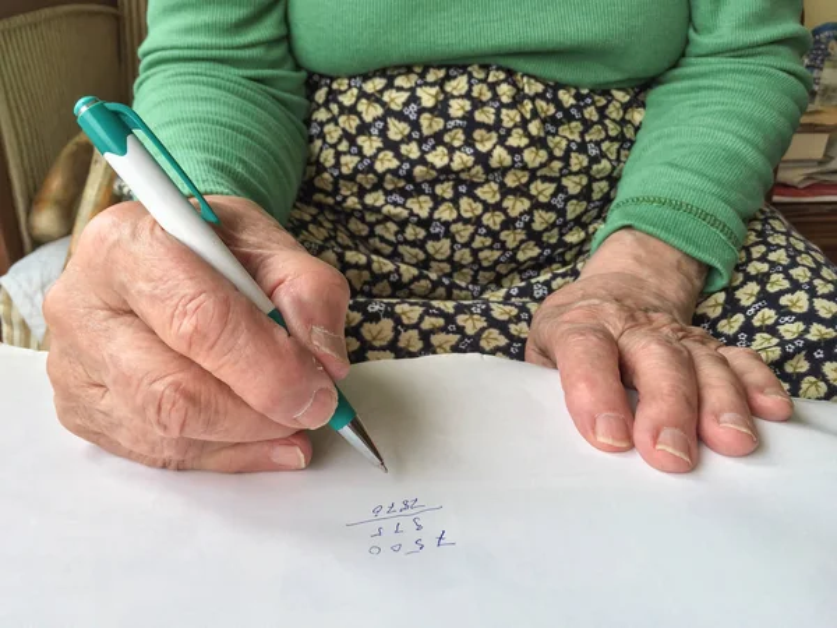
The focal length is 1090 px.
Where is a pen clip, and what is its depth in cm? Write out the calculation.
Pixel: (166, 155)
Edge pixels: (116, 102), (219, 223)
Size in pixels = √((219 − 116)² + (223 − 102)²) = 159 px
Physical size ≈ 4.6 cm
Depth = focal length × physical size / size in pixels = 1090 × 4.6 / 159 = 31.5 cm
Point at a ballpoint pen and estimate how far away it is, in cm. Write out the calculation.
Pixel: (189, 222)
Edge pixels: (85, 96), (384, 471)
Size in pixels = √((384 − 85)² + (471 − 96)²) = 480 px
Physical size ≈ 13.5 cm
Depth = focal length × physical size / size in pixels = 1090 × 13.5 / 480 = 30.7 cm
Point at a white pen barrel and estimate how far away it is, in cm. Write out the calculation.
Pixel: (182, 217)
Edge pixels: (109, 152), (269, 310)
Size in pixels = √((269 − 109)² + (310 − 152)²) = 225 px
Physical size ≈ 6.3 cm
Depth = focal length × physical size / size in pixels = 1090 × 6.3 / 225 = 30.5 cm
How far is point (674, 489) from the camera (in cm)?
32.8
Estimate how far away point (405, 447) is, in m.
0.34
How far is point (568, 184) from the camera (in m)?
0.49
